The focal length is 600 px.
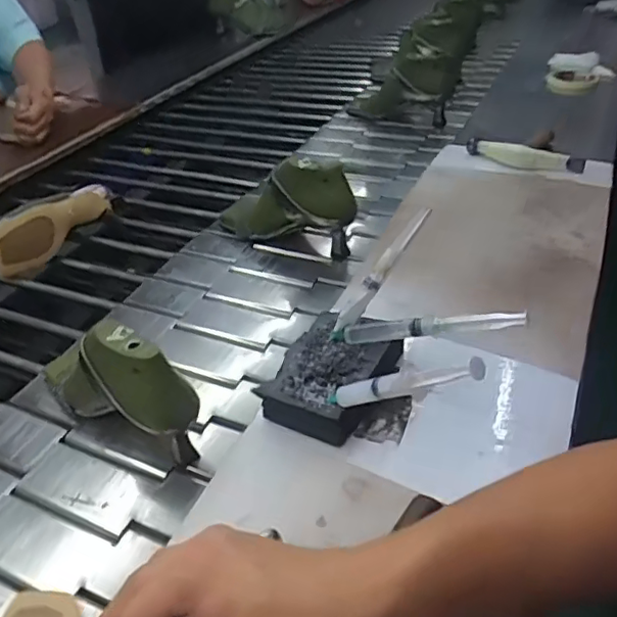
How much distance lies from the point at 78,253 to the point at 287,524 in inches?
25.87

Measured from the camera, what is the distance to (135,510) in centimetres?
51.4

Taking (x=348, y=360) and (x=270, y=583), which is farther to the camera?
(x=348, y=360)

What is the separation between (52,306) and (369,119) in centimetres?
75.3

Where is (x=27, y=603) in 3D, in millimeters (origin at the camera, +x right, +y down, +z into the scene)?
(-206, 216, 436)

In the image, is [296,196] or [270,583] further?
[296,196]

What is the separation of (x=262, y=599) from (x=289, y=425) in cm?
22.5

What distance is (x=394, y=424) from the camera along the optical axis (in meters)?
0.494

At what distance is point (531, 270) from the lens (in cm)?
65.0

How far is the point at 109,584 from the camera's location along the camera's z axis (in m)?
0.467

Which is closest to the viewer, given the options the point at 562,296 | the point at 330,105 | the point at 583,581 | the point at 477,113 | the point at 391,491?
the point at 583,581

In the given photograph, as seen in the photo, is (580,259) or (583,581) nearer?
(583,581)

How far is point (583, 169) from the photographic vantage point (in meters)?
0.856

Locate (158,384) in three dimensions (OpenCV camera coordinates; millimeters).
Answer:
(-123, 63, 491)

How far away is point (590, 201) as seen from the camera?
0.773 metres

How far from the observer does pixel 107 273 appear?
32.93 inches

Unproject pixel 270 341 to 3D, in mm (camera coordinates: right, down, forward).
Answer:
(-44, 38, 681)

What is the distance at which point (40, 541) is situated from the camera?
1.642 feet

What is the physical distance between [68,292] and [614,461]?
686 mm

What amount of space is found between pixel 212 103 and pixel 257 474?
121.6 centimetres

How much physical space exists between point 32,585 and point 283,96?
47.54 inches

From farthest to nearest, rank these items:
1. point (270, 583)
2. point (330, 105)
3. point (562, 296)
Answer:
point (330, 105) → point (562, 296) → point (270, 583)

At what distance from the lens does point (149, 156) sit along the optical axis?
119.8 cm
